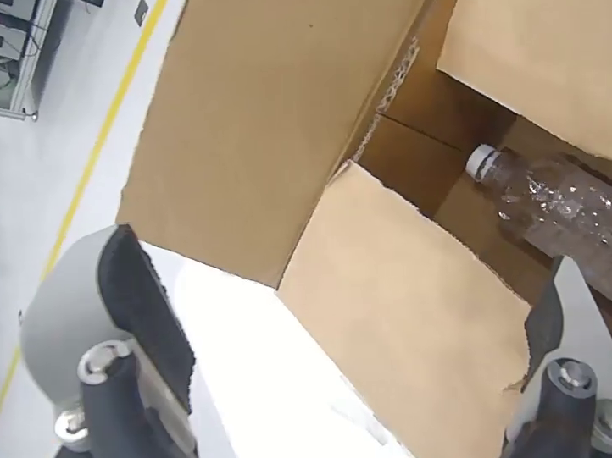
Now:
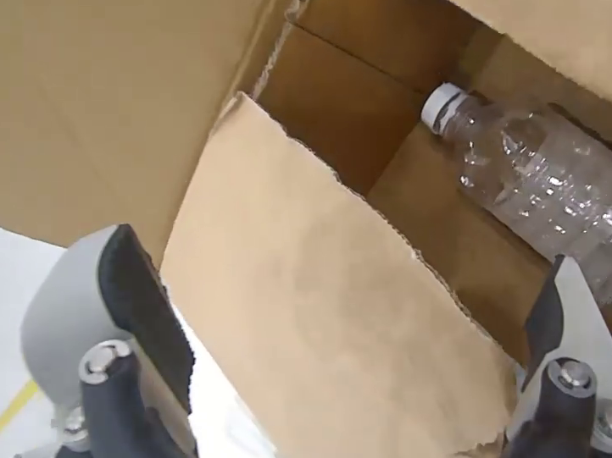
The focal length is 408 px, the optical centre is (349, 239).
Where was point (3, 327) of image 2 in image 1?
hidden
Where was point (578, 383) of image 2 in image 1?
on the gripper
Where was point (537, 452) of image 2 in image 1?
on the gripper
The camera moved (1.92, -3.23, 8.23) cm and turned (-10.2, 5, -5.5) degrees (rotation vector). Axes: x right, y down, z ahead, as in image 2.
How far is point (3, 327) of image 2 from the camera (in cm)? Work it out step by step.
Match in image 1: hidden, so can't triangulate
Depth ≈ 241.5 cm
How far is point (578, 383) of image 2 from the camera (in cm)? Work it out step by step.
Match in image 1: it moves with the camera, so can't triangulate
Depth ≈ 8.3 cm
